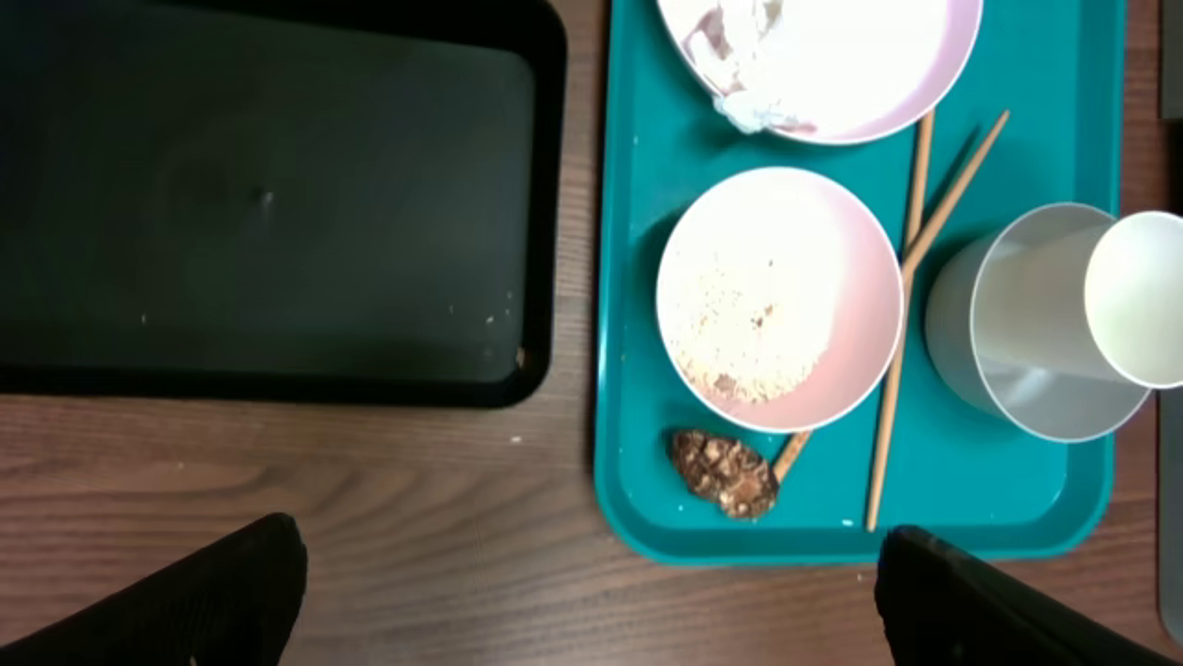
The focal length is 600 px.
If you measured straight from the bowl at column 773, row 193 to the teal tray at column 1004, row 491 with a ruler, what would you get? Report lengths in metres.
Approx. 0.228 metres
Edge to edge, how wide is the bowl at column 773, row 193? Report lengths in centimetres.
Approx. 11.5 centimetres
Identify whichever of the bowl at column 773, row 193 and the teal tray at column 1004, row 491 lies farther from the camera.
The teal tray
